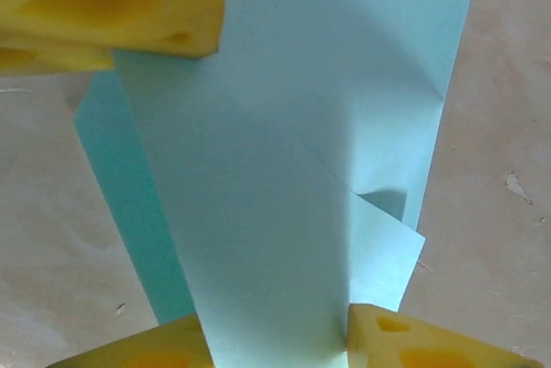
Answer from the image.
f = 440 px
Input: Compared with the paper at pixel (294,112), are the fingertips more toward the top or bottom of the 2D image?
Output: The fingertips are closer to the bottom edge than the paper at pixel (294,112).
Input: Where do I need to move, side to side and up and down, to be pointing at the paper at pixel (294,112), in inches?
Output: Shift it 0.0 inches to the left and 1.2 inches up.
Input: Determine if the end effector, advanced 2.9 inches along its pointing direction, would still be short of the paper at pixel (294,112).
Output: No
